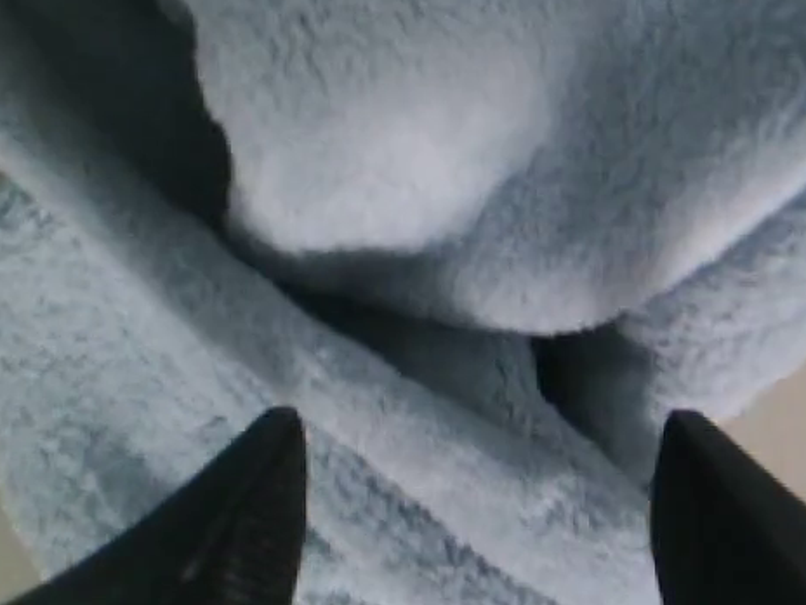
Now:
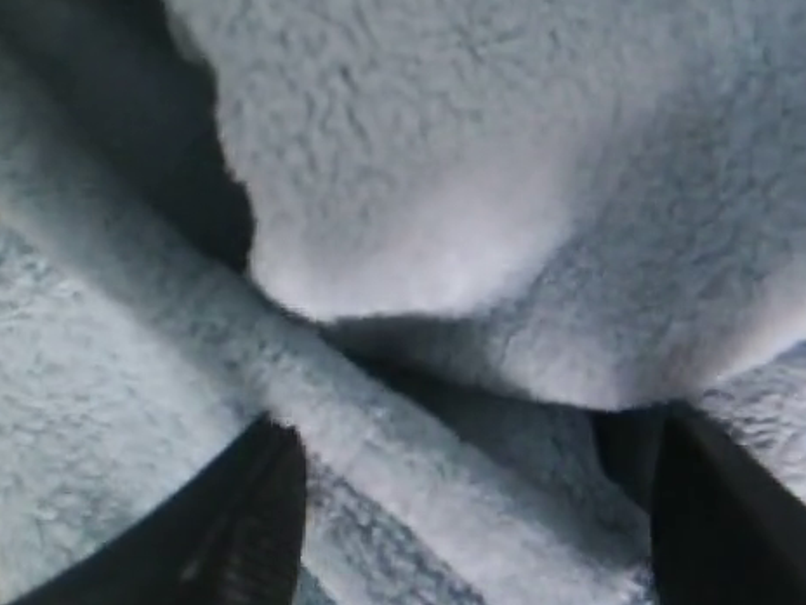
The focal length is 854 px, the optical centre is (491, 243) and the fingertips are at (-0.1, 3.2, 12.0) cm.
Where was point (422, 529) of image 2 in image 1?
[372, 456]
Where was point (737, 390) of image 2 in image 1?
[650, 313]
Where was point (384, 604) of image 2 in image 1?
[343, 521]
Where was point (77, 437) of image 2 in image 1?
[77, 375]
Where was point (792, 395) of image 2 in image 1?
[697, 315]
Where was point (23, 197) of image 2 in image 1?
[14, 142]
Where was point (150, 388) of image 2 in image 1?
[141, 329]
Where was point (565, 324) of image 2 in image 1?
[503, 256]
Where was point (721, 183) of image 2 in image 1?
[631, 124]
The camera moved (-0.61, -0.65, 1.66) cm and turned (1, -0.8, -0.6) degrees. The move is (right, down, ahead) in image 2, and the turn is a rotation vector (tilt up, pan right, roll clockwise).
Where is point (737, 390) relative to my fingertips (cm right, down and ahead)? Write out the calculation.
Same point in image 1: (650, 313)
Lens distortion: small
With the camera's turn undone = (650, 313) rotated by (-1, 0.8, 0.6) degrees = (662, 330)
Parallax in x = 662 - 737 = -75 px
Pixels from centre = 662 - 491 = 171 px
Depth = (focal length * move right - pixels from centre * move ahead) / parallax = (854 * (-0.61) - 171 * 1.66) / (-75) = (-520.94 - 283.86) / (-75) = -804.8 / (-75) = 10.7 cm
Right of the camera = (x - centre x) * depth / focal length = (737 - 491) * 10.7 / 854 = 3.1 cm
Down from the camera = (y - centre y) * depth / focal length = (390 - 243) * 10.7 / 854 = 1.8 cm
From the fingertips = (right, down, depth) - fingertips = (3.1, 1.8, 10.7) - (-0.1, 3.2, 12.0) = (3.2, -1.4, -1.3) cm
Is that point where the fingertips would close? no
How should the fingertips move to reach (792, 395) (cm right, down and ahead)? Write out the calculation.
Same point in image 1: (697, 315)
Lens distortion: small
With the camera's turn undone = (697, 315) rotated by (-1, 0.8, 0.6) degrees = (709, 333)
Parallax in x = 709 - 792 = -83 px
Pixels from centre = 709 - 491 = 218 px
Depth = (focal length * move right - pixels from centre * move ahead) / parallax = (854 * (-0.61) - 218 * 1.66) / (-83) = (-520.94 - 361.88) / (-83) = -882.82 / (-83) = 10.6 cm
Right of the camera = (x - centre x) * depth / focal length = (792 - 491) * 10.6 / 854 = 3.7 cm
Down from the camera = (y - centre y) * depth / focal length = (395 - 243) * 10.6 / 854 = 1.9 cm
From the fingertips = (right, down, depth) - fingertips = (3.7, 1.9, 10.6) - (-0.1, 3.2, 12.0) = (3.8, -1.3, -1.4) cm
Is that point where the fingertips would close? no
